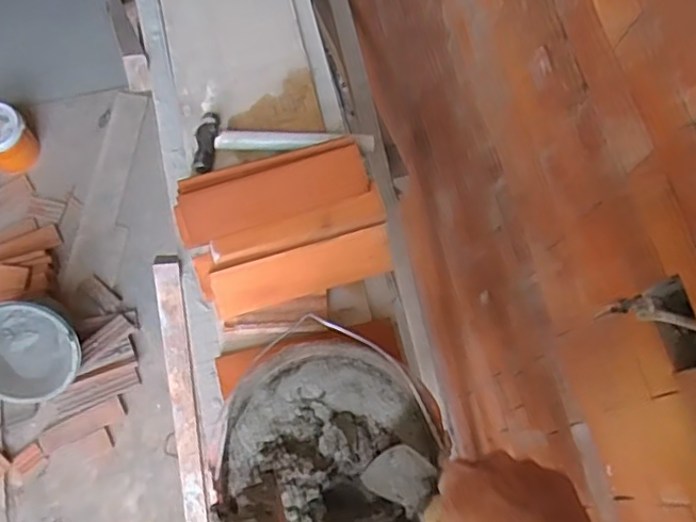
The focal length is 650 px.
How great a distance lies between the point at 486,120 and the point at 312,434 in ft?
2.151

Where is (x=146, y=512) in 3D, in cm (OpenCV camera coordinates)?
(-53.9, 67.4, 172.0)

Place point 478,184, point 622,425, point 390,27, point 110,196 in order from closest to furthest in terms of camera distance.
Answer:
point 622,425, point 478,184, point 390,27, point 110,196

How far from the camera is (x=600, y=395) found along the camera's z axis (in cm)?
89.9

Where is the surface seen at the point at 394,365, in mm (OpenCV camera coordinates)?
(48, 108, 674)

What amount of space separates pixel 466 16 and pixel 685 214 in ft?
1.964

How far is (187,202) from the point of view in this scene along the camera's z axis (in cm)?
79.4

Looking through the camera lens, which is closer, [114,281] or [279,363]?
[279,363]

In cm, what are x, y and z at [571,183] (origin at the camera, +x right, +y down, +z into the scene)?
(29.2, -10.1, 86.1)

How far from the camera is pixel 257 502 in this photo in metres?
0.547

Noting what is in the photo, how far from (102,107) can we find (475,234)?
1329mm

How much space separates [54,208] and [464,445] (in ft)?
4.408

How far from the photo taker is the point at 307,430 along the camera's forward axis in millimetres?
676

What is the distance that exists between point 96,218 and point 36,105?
45.4 centimetres

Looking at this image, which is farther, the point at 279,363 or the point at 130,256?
the point at 130,256

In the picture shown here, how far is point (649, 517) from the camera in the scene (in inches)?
32.78

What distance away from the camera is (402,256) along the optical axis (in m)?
1.425

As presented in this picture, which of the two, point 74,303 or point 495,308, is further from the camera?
point 74,303

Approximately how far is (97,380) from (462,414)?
96.8cm

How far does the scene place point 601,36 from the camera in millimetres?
717

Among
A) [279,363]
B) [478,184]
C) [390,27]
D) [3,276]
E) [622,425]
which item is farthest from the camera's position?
[3,276]

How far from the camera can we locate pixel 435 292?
1679mm

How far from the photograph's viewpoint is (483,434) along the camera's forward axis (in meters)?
1.496
